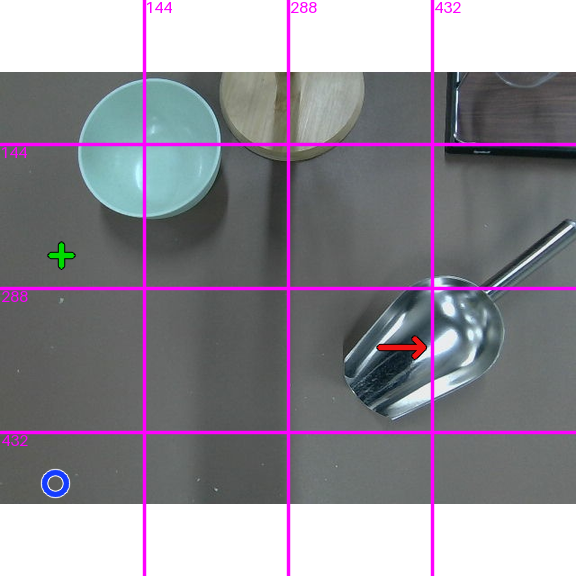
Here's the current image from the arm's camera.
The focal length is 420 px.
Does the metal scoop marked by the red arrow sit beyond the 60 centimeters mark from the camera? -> no
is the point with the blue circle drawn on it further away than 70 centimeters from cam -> no
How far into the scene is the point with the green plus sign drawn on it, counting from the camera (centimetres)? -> 43.7
